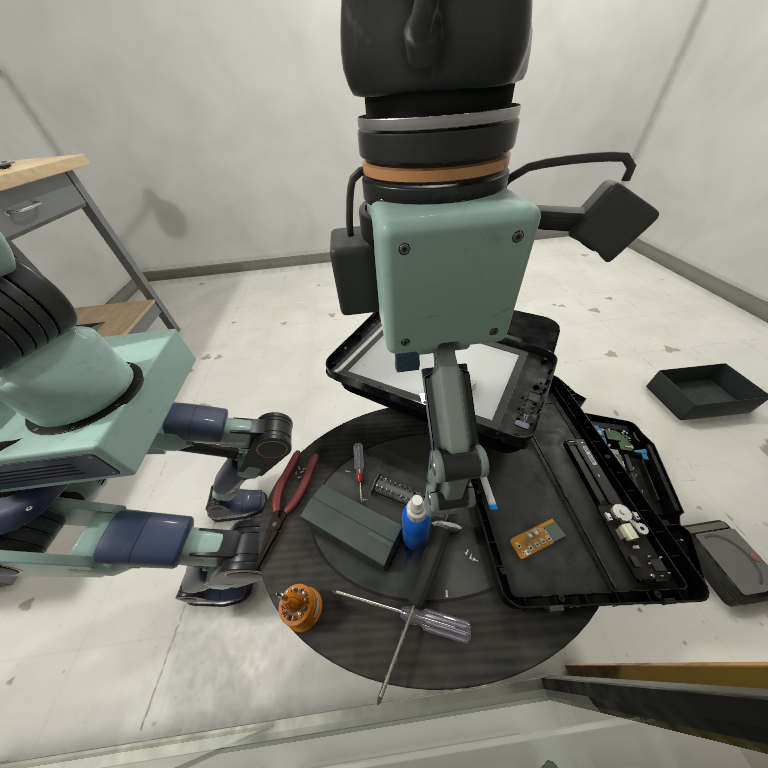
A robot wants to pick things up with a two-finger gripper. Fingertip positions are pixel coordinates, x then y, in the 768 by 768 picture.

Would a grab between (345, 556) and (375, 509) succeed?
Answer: Yes

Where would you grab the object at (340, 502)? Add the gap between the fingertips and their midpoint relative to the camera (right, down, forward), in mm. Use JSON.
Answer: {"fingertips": [[338, 552], [365, 503]], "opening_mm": 87, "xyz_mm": [-55, 246, 498]}

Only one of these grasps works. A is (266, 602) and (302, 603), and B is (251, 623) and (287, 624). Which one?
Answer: A

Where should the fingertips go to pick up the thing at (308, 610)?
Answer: [[273, 620], [298, 579]]

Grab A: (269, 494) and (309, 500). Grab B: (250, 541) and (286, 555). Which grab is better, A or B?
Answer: A

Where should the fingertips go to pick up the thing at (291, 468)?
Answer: [[268, 499], [304, 508]]

